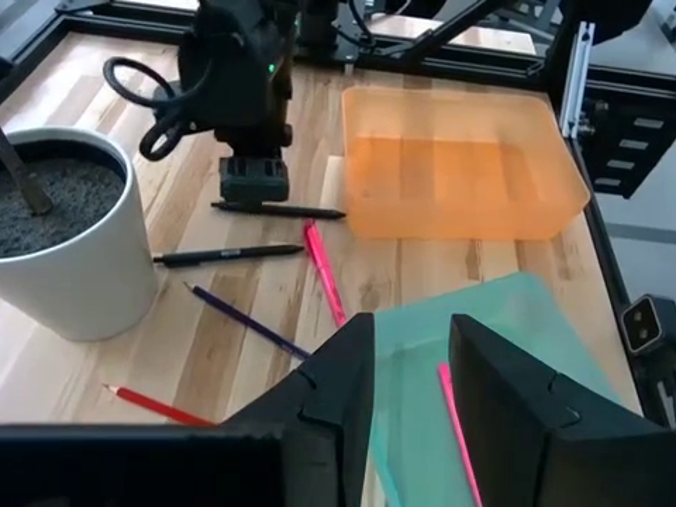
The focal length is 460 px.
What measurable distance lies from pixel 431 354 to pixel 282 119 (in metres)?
0.247

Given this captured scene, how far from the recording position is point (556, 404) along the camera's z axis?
62 millimetres

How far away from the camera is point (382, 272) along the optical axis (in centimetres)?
46.7

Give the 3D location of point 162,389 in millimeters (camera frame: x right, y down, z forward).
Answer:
(-143, 112, 387)

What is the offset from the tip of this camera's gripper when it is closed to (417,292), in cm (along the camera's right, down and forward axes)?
(6.1, 1.9, 34.6)

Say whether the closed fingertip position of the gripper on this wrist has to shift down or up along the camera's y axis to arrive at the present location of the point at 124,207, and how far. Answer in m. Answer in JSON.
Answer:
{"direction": "up", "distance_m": 0.052}

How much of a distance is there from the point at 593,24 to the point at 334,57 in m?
0.366

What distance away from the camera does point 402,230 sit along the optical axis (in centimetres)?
48.1

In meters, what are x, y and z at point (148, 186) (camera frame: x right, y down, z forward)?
(-0.209, -0.074, 0.526)

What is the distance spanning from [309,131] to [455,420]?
1.300ft

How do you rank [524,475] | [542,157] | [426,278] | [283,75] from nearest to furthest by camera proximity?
[524,475] → [283,75] → [426,278] → [542,157]

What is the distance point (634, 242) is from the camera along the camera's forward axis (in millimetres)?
1693

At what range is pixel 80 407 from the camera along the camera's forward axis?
0.376m

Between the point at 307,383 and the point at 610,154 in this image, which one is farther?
the point at 610,154

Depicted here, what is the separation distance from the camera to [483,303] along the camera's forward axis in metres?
0.407

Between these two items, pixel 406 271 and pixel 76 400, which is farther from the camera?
pixel 406 271

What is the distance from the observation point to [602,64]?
71.2 cm

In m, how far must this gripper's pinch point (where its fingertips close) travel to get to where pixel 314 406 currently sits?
0.051

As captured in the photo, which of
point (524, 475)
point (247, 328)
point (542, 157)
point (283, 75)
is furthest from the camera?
point (542, 157)

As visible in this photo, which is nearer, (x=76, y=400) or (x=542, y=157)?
(x=76, y=400)

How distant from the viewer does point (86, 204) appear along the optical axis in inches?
13.85

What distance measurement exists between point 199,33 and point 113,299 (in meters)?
0.211

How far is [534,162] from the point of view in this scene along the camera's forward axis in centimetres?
56.8

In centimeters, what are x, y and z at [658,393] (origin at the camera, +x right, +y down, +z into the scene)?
(28.9, 12.7, 38.4)

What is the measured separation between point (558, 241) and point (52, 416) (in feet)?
1.676

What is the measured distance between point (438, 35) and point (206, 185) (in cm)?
39.9

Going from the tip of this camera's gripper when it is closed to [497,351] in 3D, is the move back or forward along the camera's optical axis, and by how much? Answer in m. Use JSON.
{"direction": "back", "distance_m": 0.026}
